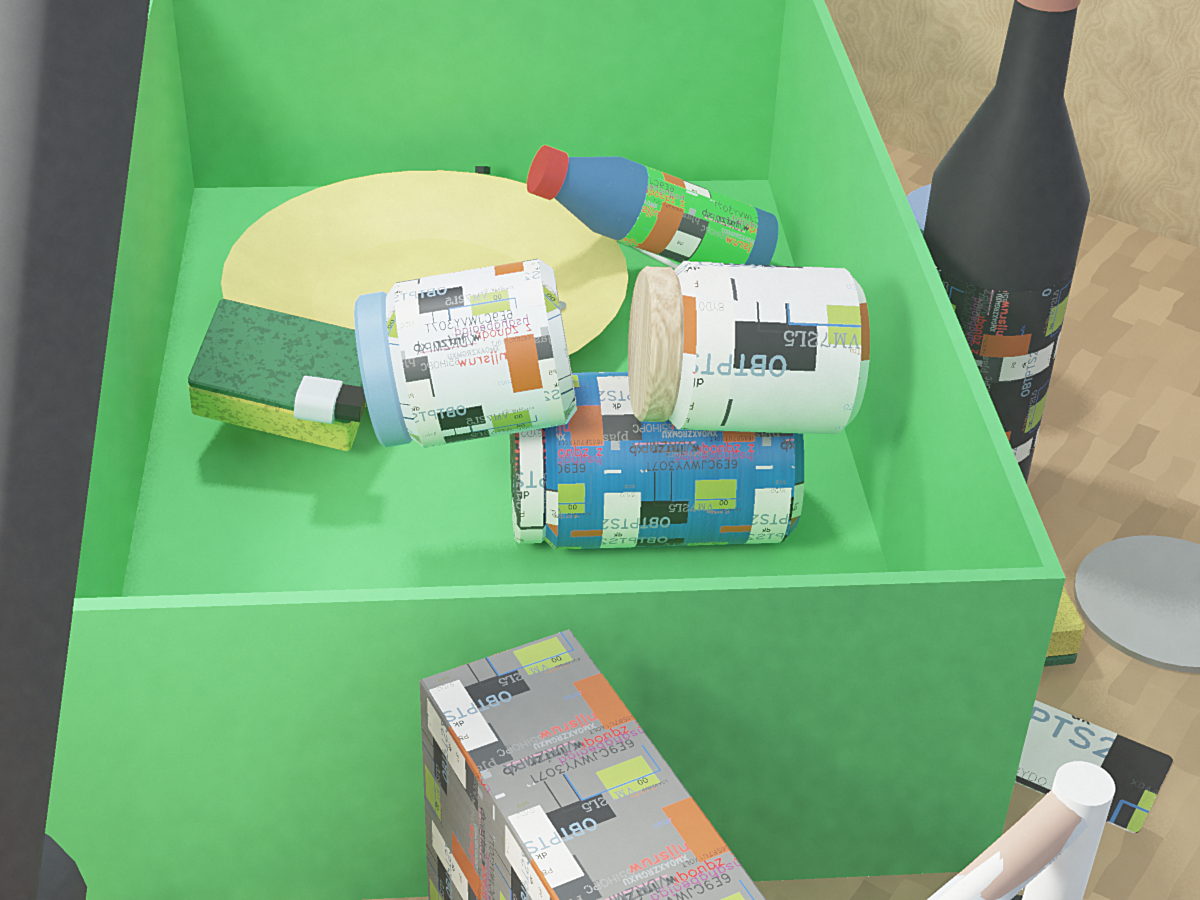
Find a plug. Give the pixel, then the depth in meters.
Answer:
(328, 401), 0.938 meters

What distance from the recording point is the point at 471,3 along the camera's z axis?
3.827ft

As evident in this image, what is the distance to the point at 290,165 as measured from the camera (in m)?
1.227

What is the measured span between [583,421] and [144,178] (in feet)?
1.001

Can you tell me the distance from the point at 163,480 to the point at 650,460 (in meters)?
0.274

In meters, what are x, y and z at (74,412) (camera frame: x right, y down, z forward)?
(-0.128, -0.009, 0.450)

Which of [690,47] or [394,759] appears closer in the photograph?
[394,759]

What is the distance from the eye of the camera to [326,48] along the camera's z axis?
46.35 inches

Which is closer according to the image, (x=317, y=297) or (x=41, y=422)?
(x=41, y=422)

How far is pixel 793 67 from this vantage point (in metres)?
1.163

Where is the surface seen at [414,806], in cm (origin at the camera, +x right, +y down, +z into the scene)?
(-7.5, 14.4, 74.5)

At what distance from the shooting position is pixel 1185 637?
915mm

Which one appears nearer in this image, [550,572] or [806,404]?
[806,404]

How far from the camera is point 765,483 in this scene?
905mm

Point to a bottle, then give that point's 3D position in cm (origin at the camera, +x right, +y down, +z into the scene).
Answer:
(654, 209), at (3.2, -14.3, 109.7)

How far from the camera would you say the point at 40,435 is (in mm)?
447

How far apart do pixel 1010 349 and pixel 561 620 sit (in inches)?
13.00

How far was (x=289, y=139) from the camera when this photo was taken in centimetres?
121.5

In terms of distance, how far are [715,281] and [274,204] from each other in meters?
0.464
